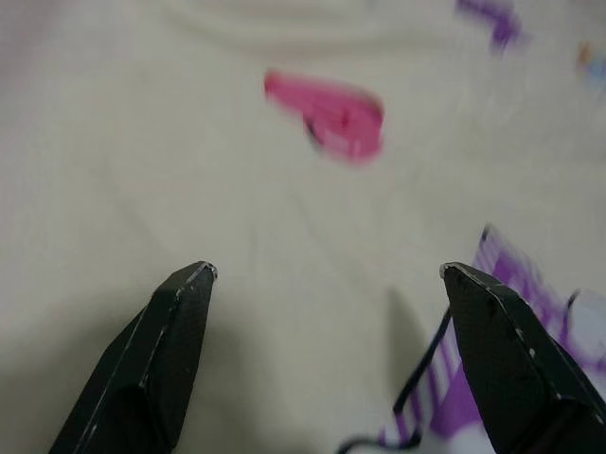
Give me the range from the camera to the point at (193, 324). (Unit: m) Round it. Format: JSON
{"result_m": 0.09}
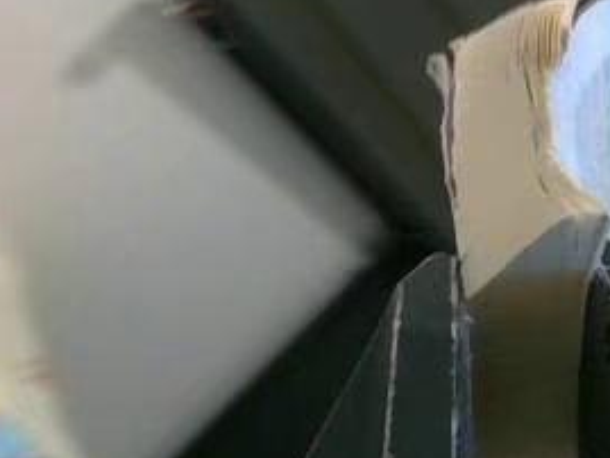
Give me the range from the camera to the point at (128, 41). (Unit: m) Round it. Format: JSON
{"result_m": 0.97}
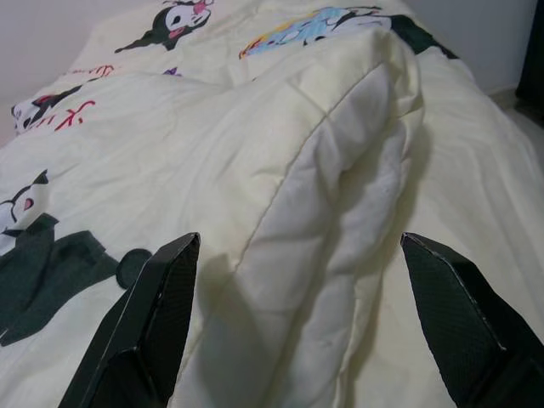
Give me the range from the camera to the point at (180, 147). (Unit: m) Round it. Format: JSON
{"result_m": 0.24}
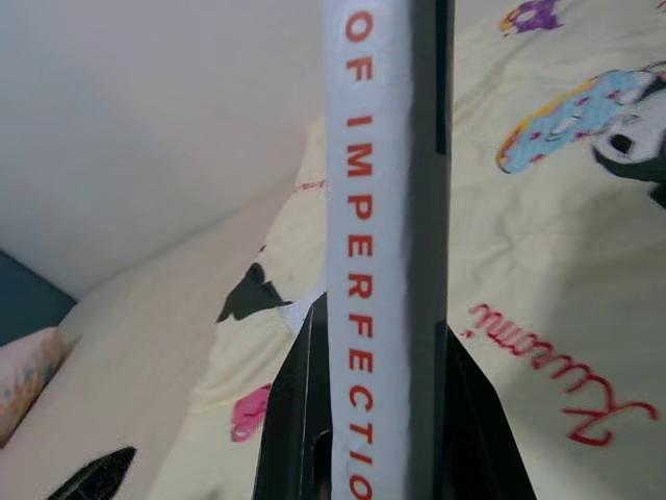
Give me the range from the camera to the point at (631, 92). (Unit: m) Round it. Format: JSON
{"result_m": 0.40}
